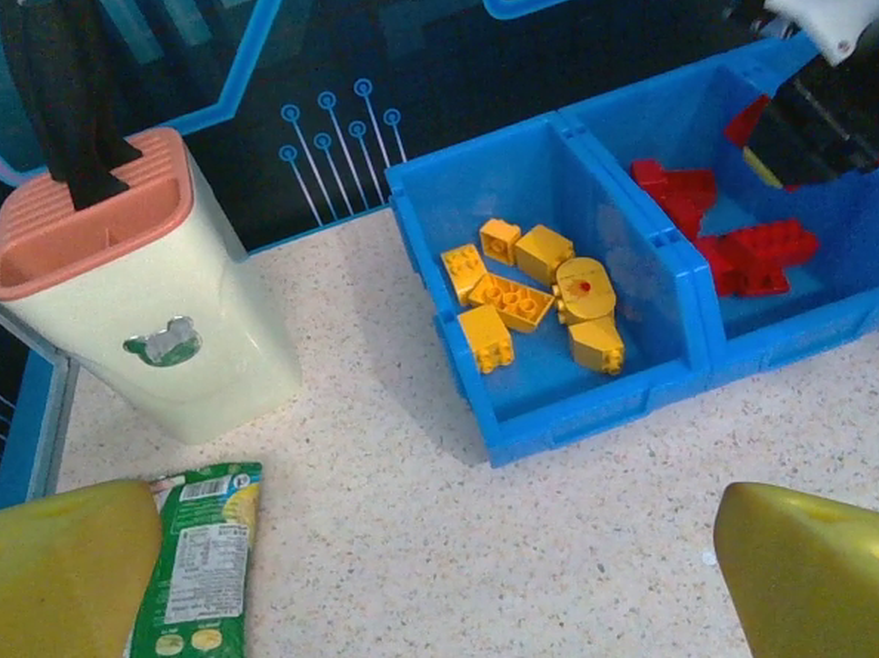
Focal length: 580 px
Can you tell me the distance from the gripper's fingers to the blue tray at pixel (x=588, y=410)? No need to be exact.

approx 290 mm

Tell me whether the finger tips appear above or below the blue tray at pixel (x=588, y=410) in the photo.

The finger tips appear below the blue tray at pixel (x=588, y=410) in the photo.

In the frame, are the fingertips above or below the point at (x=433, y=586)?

In the frame, the fingertips are above the point at (x=433, y=586).

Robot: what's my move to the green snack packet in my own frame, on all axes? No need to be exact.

The green snack packet is 159 mm to the left, 254 mm down and 195 mm forward.

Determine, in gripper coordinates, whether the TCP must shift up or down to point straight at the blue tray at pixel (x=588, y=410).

To aim directly at the blue tray at pixel (x=588, y=410), the end effector must shift, in its own frame, down.

